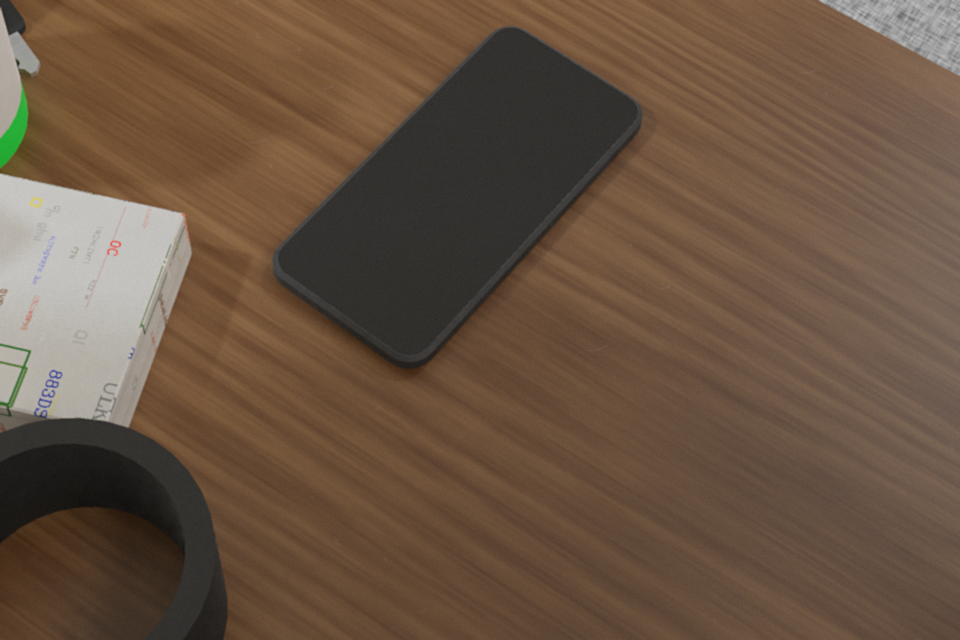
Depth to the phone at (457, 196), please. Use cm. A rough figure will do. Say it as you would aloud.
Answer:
sixty-nine centimetres
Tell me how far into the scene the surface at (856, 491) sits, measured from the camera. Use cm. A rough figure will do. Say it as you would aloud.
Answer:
sixty-four centimetres
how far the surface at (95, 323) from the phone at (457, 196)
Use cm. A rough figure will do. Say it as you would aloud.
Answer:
fourteen centimetres
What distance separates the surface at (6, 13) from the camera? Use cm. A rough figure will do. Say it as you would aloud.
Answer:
seventy-three centimetres
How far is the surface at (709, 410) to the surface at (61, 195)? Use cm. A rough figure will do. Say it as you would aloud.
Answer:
twenty-four centimetres
